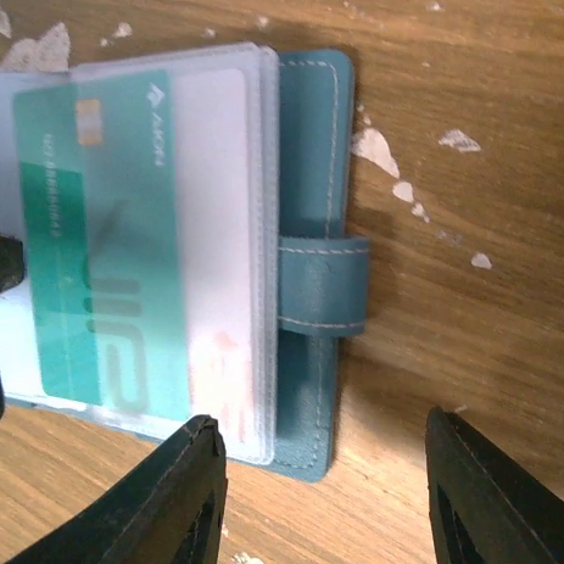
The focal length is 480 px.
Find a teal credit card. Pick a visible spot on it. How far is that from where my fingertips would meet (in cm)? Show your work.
Where the fingertips would meet: pixel (325, 441), depth ≈ 9.6 cm
Teal credit card: pixel (95, 140), depth ≈ 11.8 cm
Ahead = object depth − fingertip depth = 11.8 − 9.6 = 2.2 cm
Right of the fingertips ≈ -5.7 cm
Down from the fingertips ≈ -6.7 cm
Straight-line distance = √(ahead² + right² + down²) = √(2.2² + (-5.7)² + (-6.7)²) = 9.1 cm
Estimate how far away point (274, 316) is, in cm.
10.7
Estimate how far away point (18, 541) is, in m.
0.167
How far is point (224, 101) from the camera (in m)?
0.102
